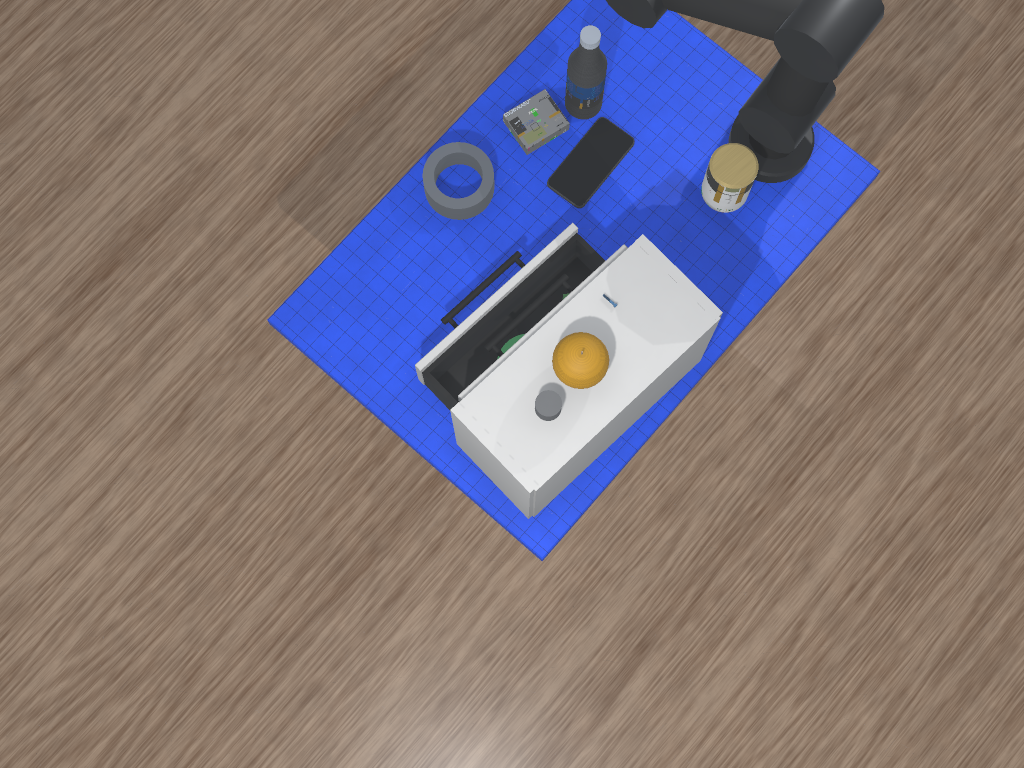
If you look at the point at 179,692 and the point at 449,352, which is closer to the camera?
the point at 449,352

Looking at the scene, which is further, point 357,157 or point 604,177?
point 357,157

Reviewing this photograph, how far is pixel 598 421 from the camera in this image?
2008 mm

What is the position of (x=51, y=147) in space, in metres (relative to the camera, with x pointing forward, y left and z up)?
(3.226, 1.005, 0.516)

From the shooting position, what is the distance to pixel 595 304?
6.718 feet

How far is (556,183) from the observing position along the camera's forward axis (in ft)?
7.643

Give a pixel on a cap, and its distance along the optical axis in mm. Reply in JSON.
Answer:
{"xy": [548, 405], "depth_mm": 1985}

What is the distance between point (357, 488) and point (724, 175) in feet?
3.827

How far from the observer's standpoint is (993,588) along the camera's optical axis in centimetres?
299.2

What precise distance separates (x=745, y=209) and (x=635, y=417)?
39.4cm

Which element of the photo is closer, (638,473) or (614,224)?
(614,224)

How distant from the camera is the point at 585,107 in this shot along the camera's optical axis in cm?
231.9

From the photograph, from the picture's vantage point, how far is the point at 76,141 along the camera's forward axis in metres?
3.229

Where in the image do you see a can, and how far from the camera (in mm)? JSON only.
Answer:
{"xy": [729, 177], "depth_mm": 2223}

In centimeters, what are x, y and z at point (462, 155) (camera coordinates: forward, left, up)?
(231.0, 7.7, 35.7)

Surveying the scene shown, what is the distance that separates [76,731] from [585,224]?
148.7cm

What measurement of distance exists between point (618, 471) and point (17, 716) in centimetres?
144.5

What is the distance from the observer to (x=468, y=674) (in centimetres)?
295.4

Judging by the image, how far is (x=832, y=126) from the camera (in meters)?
3.233
